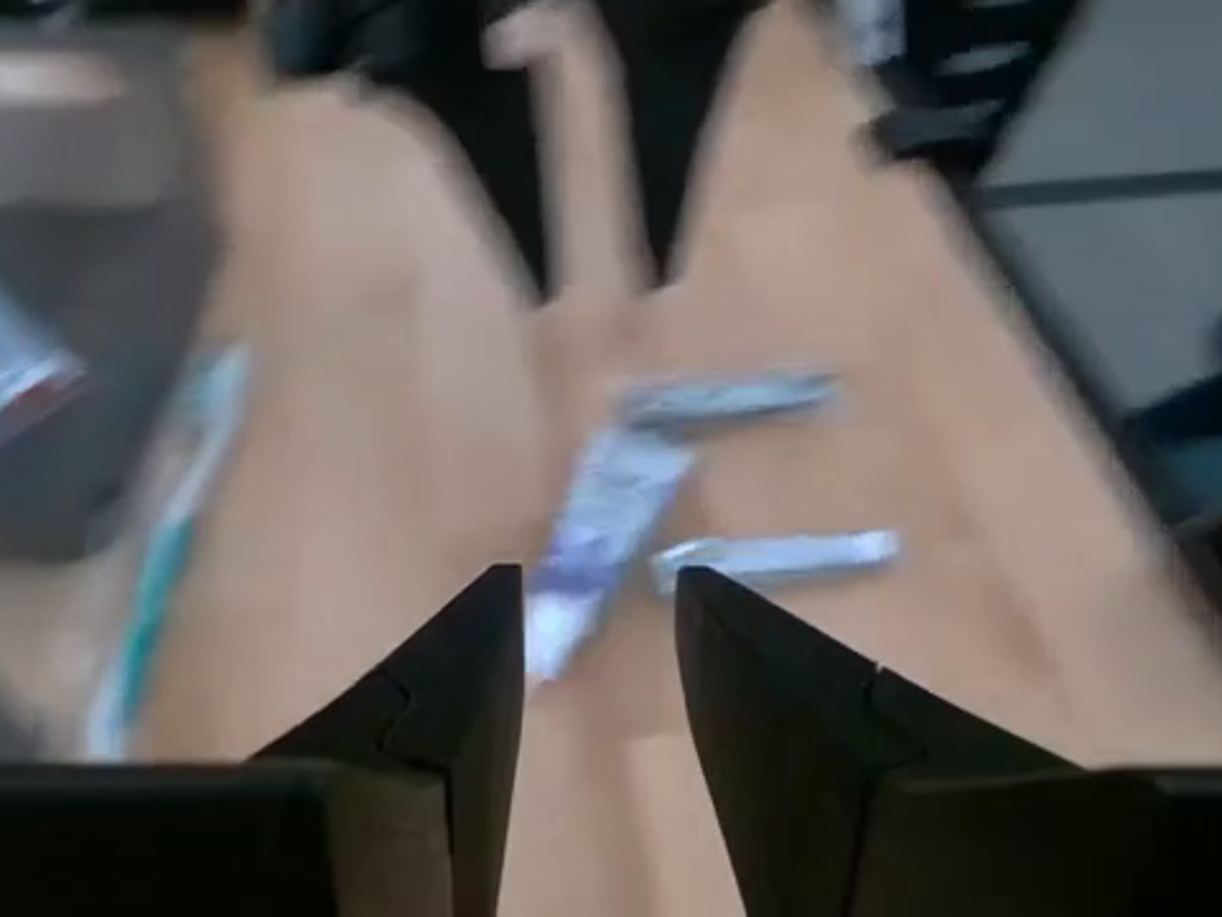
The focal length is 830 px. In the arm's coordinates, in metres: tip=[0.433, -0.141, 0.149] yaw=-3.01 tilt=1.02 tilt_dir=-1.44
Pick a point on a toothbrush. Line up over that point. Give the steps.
Toothbrush: pixel (212, 398)
Going straight down, the gripper lands at: (566, 866)
Offset right in the image ≈ -0.128 m
Offset up in the image ≈ 0.154 m
Image right, in the arm's axes = (cos(yaw), sin(yaw)) = (cos(-3.01), sin(-3.01)) = (-0.991, -0.131)
Image up, in the arm's axes = (-sin(yaw), cos(yaw)) = (0.131, -0.991)
Move = offset right × image right + offset up × image up = -0.128 × (-0.991, -0.131) + 0.154 × (0.131, -0.991) = (0.147, -0.136) m
Target = tip + move = (0.433, -0.141) + (0.147, -0.136) = (0.580, -0.277) m
Length of the move = √(0.147² + (-0.136)²) = 0.200 m
Lined up before moving (within 0.02 m)? 0.200 ≥ 0.02, so no
